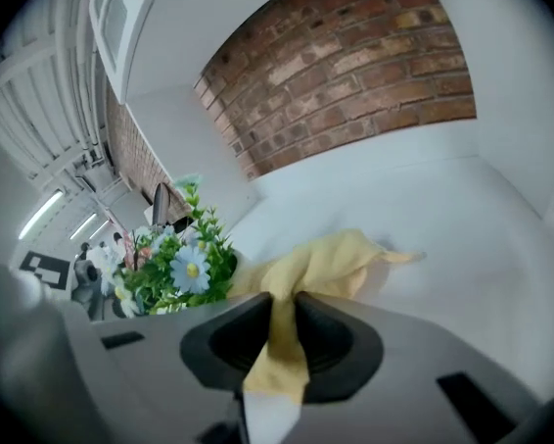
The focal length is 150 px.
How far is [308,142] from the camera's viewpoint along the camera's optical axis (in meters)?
0.424

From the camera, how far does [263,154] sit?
529mm

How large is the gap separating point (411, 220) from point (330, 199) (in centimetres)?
18.0

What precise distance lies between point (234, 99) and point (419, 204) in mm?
604

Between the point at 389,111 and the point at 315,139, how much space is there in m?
0.222

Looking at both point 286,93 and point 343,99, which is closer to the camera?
point 343,99

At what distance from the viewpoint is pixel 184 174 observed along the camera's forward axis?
0.373m

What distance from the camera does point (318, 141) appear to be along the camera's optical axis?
40.8 cm

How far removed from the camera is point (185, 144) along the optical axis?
1.222 feet

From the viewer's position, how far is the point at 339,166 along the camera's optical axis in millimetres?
359

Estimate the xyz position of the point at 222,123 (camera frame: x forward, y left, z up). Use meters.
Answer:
(0.506, 0.221, 0.395)

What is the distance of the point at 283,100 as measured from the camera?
1.195 ft

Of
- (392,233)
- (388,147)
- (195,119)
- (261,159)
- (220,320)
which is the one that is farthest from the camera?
(261,159)

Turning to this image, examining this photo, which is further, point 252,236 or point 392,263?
point 252,236

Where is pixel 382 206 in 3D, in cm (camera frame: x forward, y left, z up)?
(22.2, -18.3, 2.7)

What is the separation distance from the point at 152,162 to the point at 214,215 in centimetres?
120.3

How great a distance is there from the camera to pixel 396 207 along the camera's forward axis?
201mm

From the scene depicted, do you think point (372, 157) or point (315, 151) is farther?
point (315, 151)

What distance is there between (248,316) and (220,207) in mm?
429

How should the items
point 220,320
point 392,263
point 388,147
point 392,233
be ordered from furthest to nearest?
point 388,147
point 392,233
point 392,263
point 220,320

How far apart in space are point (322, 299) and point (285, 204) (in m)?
0.351

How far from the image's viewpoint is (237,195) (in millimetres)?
512

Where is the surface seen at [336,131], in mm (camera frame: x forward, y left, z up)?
(364, -169, 259)
